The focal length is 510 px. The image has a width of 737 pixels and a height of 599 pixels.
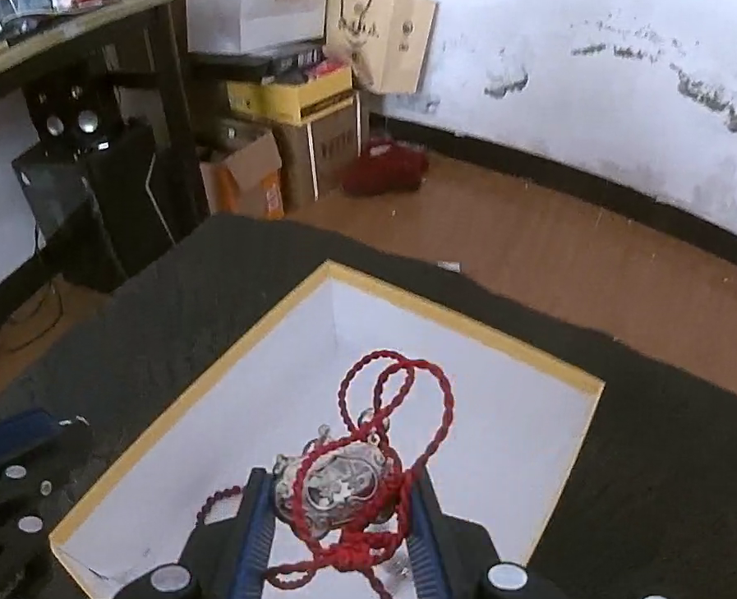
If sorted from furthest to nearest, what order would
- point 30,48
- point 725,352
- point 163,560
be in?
point 725,352
point 30,48
point 163,560

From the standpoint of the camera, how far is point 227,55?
116.4 centimetres

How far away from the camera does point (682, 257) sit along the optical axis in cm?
135.7

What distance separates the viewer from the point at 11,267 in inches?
45.38

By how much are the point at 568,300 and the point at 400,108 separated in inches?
36.58

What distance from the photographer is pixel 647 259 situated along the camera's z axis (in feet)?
4.421

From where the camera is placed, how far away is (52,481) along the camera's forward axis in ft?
0.445

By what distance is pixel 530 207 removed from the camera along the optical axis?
151.5 cm

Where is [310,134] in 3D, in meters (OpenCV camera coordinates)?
(-0.158, -0.466, 1.357)

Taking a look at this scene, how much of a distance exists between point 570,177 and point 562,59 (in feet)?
1.302

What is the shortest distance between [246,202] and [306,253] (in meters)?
0.729

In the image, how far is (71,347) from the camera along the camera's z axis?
0.499 meters

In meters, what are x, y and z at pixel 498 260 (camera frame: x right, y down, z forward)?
(0.350, -0.111, 1.332)

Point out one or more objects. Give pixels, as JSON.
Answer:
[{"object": "red cord", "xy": [338, 492]}]

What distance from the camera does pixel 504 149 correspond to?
1.606 meters

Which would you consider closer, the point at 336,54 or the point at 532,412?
the point at 532,412

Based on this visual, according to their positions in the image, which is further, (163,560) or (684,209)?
(684,209)

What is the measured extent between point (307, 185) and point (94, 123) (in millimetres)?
665
